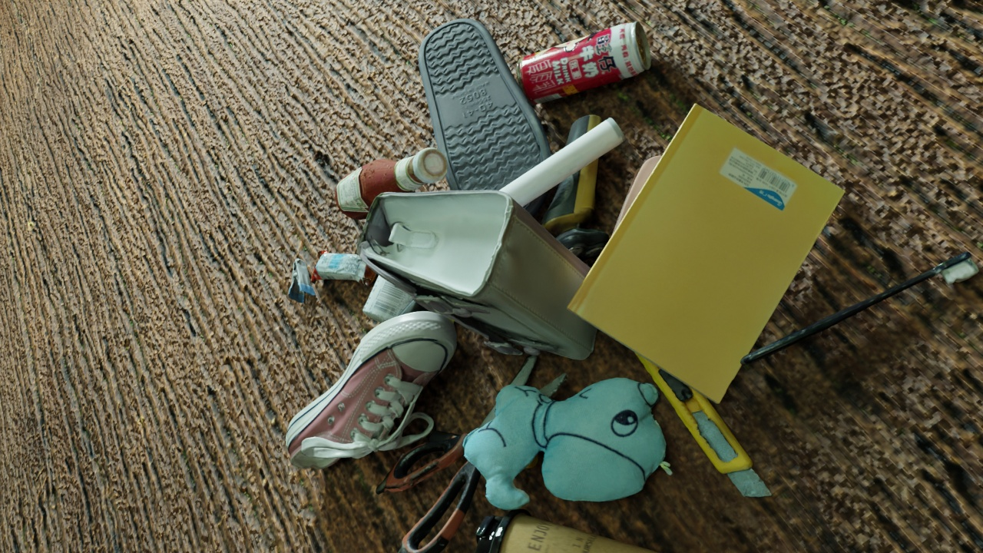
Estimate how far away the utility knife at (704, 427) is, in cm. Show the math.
Edges: (646, 358), (744, 496)
Actual size across the view ≈ 13.9 cm
Apparent size = √((744 - 646)² + (496 - 358)²) = 169 px
Focal length ≈ 700 px
Distance from the camera = focal length × actual size / apparent size = 700 × 13.9 / 169 = 57.6 cm
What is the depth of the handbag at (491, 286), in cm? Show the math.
Edges: (372, 203), (596, 336)
Actual size across the view ≈ 22.8 cm
Apparent size = √((596 - 372)² + (336 - 203)²) = 261 px
Distance from the camera = focal length × actual size / apparent size = 700 × 22.8 / 261 = 61.1 cm
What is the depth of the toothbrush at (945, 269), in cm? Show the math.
Edges: (740, 362), (973, 263)
Actual size across the view ≈ 19.3 cm
Apparent size = √((973 - 740)² + (362 - 263)²) = 253 px
Distance from the camera = focal length × actual size / apparent size = 700 × 19.3 / 253 = 53.4 cm
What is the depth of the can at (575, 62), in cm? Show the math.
Edges: (520, 83), (647, 40)
Actual size across the view ≈ 14.2 cm
Apparent size = √((647 - 520)² + (83 - 40)²) = 134 px
Distance from the camera = focal length × actual size / apparent size = 700 × 14.2 / 134 = 74.2 cm
